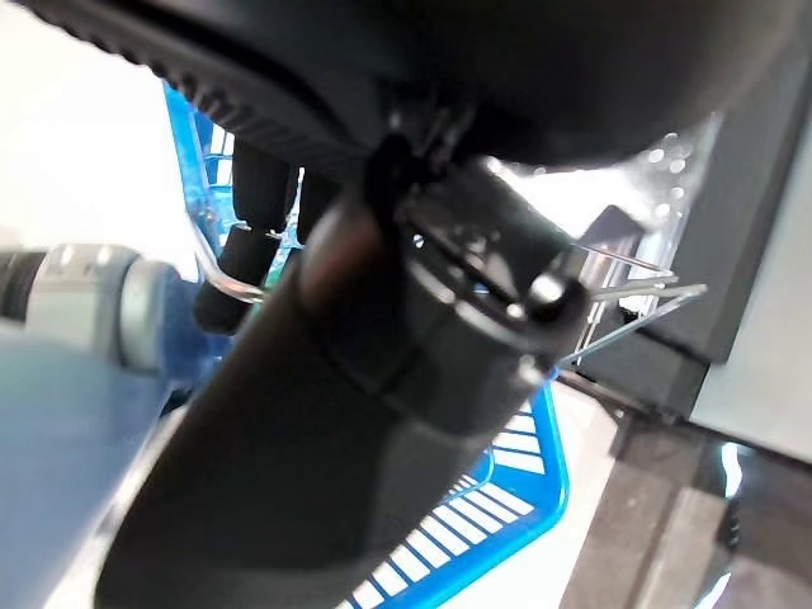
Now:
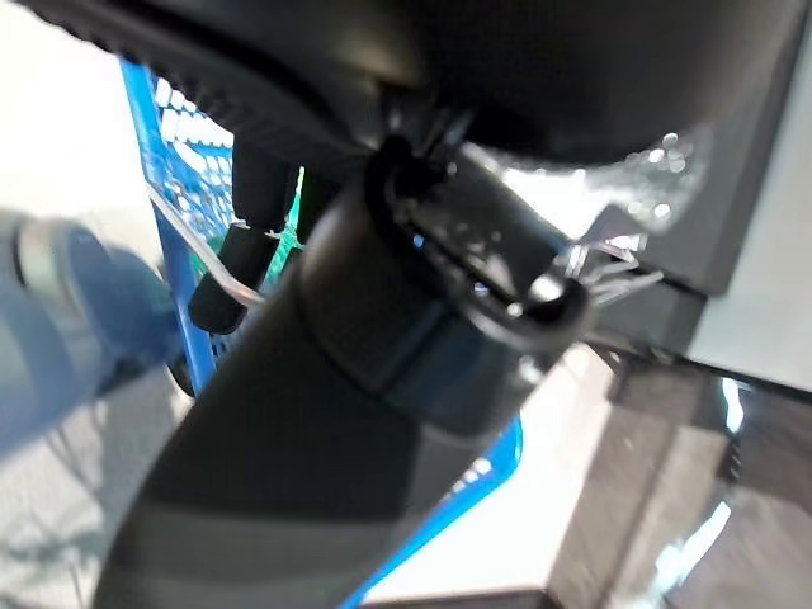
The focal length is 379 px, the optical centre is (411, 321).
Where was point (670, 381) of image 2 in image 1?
[671, 442]
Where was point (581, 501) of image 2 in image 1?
[583, 559]
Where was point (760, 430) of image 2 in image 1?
[758, 498]
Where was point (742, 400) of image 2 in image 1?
[741, 466]
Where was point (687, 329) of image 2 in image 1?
[690, 392]
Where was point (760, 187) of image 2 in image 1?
[758, 268]
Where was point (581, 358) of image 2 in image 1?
[588, 411]
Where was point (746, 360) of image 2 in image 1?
[748, 426]
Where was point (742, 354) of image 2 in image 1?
[742, 420]
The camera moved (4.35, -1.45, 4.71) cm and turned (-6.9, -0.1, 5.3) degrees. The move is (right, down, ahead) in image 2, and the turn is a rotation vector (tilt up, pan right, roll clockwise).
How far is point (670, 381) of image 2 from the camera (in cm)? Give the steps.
In image 1: (671, 442)
Lens distortion: small
Corrected for the turn = (671, 442) rotated by (6.9, 0.1, -5.3) degrees = (673, 370)
Shift in y = 370 − 381 = -11 px
Pixels from centre = 370 − 321 = 49 px
Depth = (focal length × move down − pixels from centre × move ahead) ÷ shift = (379 × (-1.45) − 49 × 4.71) ÷ (-11) = (-549.55 − 230.79) ÷ (-11) = -780.34 ÷ (-11) = 70.9 cm
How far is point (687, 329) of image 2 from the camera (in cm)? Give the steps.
In image 1: (690, 392)
Lens distortion: small
Corrected for the turn = (690, 392) rotated by (6.9, 0.1, -5.3) degrees = (691, 320)
Shift in y = 320 − 329 = -9 px, too small to triangulate
Depth ≈ 61.9 cm
